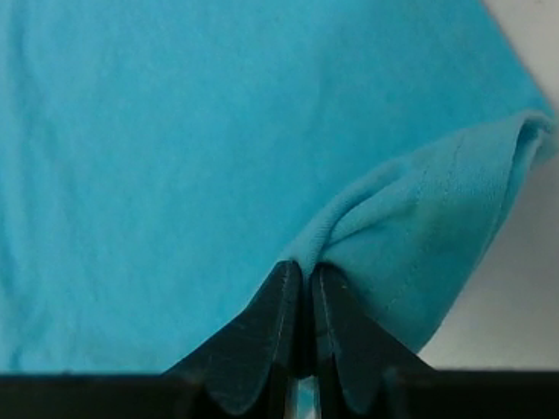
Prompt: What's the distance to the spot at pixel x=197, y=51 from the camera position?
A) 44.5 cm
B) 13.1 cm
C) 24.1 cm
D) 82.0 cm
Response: C

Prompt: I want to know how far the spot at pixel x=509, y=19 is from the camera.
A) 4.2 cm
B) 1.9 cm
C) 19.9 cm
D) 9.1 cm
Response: C

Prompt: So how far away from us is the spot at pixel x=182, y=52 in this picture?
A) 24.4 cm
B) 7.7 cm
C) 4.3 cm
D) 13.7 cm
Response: A

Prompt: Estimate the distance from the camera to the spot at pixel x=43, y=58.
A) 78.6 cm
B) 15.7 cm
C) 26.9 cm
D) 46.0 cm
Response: C

